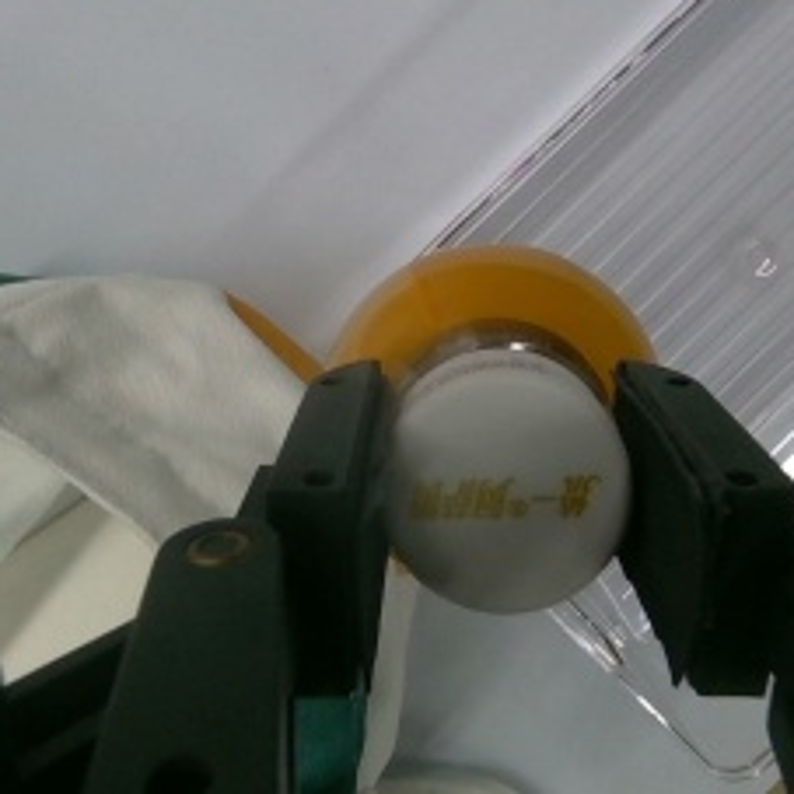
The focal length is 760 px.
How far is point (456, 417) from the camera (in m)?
0.090
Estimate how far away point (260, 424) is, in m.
0.174
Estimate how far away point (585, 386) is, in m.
0.093
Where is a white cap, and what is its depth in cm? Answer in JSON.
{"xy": [505, 515], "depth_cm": 9.1}
